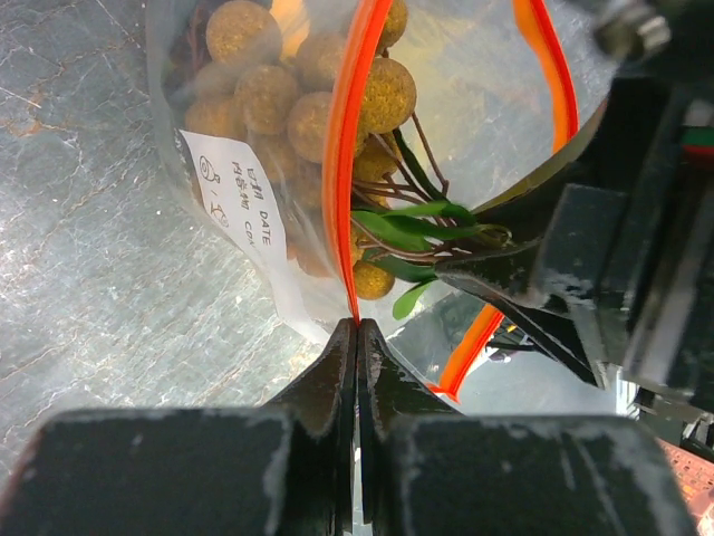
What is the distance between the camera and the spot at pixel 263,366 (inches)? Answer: Approximately 15.9in.
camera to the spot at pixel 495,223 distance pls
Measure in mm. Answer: About 166mm.
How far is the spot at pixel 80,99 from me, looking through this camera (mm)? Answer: 273mm, roughly.
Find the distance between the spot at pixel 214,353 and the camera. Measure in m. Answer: Maybe 0.374m.
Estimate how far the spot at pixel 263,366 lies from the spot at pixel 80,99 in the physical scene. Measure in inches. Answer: About 10.0in apart.
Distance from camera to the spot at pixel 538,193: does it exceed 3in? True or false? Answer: True.
